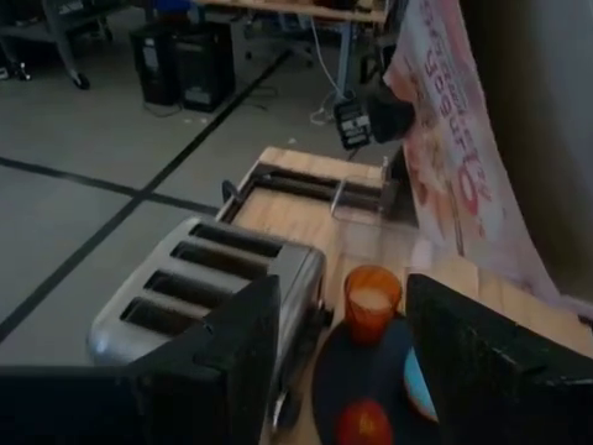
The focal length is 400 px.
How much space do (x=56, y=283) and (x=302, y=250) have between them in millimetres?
1652

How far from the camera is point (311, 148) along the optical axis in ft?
8.972

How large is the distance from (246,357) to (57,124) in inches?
132.95

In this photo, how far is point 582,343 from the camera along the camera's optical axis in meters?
0.668

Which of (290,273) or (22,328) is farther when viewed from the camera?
(22,328)

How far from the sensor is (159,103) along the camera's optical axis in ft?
10.480

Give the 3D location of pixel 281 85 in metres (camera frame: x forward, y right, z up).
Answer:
(3.515, -0.131, 1.192)

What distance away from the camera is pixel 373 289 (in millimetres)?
648

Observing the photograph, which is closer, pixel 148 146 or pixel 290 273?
pixel 290 273

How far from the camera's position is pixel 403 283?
2.484ft

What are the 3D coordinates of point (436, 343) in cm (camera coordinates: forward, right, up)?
(8.6, 3.1, -2.7)

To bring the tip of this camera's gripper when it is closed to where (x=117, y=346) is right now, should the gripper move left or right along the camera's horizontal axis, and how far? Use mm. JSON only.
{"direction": "left", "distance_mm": 216}

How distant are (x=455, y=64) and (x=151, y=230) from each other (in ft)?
6.688

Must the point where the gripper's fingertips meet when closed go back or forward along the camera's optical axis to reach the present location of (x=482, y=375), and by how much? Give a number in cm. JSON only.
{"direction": "back", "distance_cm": 4.1}

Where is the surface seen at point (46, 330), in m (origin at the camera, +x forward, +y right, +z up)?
(1.608, -0.987, -0.428)

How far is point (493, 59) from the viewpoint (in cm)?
19.4

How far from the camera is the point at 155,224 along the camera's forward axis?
210.8cm

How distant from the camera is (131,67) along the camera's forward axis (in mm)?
3702

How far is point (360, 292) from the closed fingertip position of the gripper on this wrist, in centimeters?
55.2

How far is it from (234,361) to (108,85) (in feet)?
12.691

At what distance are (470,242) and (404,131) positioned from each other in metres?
0.171

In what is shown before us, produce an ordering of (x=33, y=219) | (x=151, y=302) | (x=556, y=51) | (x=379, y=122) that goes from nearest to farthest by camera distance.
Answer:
(x=556, y=51), (x=379, y=122), (x=151, y=302), (x=33, y=219)

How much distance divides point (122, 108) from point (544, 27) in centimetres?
336.7

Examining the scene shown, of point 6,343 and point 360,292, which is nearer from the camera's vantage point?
point 360,292

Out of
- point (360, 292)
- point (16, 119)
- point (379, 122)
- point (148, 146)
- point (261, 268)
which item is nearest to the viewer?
point (379, 122)

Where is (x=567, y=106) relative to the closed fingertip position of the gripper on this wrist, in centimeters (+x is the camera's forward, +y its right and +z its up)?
(6.4, 10.6, 7.2)

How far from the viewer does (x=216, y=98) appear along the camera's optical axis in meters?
3.182
